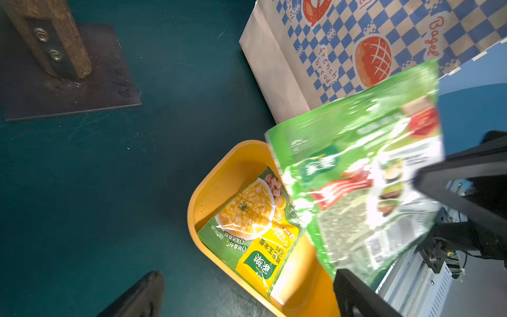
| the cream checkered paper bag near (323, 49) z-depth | 0.255 metres |
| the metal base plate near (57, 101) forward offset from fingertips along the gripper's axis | 0.173 metres |
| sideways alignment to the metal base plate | left by 0.246 metres |
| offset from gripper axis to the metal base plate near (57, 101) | left by 0.246 metres / up by 0.056 metres |
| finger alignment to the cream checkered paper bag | right by 0.104 metres / up by 0.115 metres |
